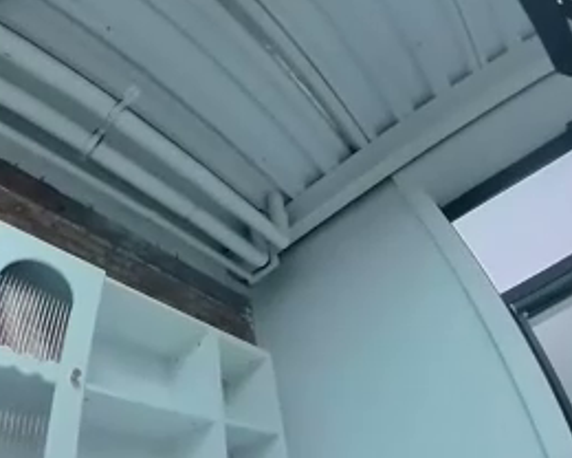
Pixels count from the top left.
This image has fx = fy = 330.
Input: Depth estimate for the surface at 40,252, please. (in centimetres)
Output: approximately 68 cm
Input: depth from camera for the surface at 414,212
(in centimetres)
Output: approximately 159 cm
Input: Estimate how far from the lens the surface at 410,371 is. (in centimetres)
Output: approximately 115 cm
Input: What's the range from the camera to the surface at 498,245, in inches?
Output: approximately 61 in
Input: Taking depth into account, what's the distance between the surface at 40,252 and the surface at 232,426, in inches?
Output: approximately 28 in
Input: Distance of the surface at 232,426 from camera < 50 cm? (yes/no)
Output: no
